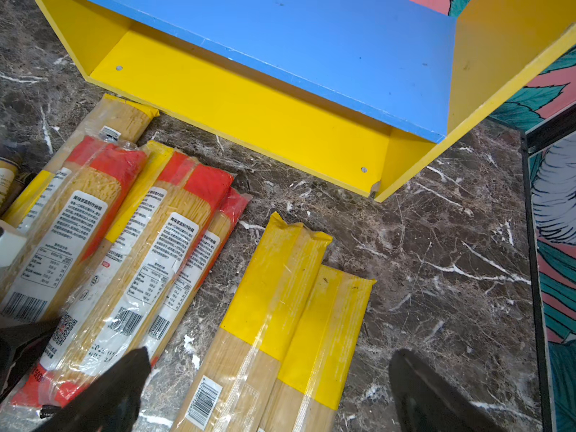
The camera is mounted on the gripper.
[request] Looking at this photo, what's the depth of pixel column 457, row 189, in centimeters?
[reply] That's 44.5cm.
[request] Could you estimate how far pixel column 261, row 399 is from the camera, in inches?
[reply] 9.6in from the camera.
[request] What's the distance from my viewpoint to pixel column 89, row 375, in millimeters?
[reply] 202mm, roughly.
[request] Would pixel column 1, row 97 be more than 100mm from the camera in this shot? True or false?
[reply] true
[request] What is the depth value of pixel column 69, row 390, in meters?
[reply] I'd estimate 0.194m.
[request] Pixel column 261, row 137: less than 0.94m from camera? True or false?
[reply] true
